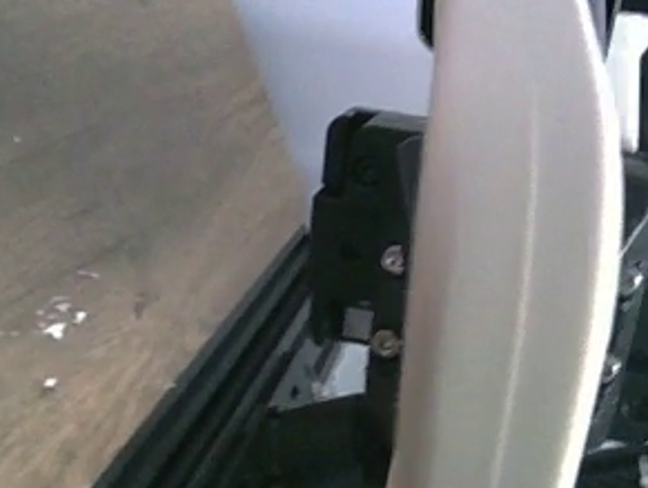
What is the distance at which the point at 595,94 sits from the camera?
0.068 metres

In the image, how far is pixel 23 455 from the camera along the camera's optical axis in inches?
13.52

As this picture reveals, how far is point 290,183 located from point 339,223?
49.8cm

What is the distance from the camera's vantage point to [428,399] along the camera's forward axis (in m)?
0.066

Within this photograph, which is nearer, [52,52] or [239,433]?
[52,52]

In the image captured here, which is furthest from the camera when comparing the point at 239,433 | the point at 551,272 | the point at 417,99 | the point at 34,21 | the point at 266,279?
the point at 417,99

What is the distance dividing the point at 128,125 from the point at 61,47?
0.059 metres

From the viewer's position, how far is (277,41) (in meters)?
0.758

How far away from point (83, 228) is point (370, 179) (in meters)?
0.245

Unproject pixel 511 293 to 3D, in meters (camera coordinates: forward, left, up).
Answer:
(0.062, -0.014, -0.004)

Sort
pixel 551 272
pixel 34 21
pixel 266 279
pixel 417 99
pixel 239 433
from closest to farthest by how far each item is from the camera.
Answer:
1. pixel 551 272
2. pixel 34 21
3. pixel 239 433
4. pixel 266 279
5. pixel 417 99

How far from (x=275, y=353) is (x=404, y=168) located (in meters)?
0.405

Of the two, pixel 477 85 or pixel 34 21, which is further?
pixel 34 21

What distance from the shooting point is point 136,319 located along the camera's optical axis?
446 millimetres

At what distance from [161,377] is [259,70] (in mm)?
345

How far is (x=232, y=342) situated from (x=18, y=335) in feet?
0.640

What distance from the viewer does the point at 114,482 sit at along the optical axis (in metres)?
0.392

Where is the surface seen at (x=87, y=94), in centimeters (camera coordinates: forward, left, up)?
(46.2, 12.1, 7.7)

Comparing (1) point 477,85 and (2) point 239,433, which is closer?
(1) point 477,85

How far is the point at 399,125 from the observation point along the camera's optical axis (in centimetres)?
20.6

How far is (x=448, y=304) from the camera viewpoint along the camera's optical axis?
0.064 metres

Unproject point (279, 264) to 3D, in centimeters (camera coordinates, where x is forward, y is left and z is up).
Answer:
(65.0, 3.2, -1.5)

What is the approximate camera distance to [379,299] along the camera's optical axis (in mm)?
221
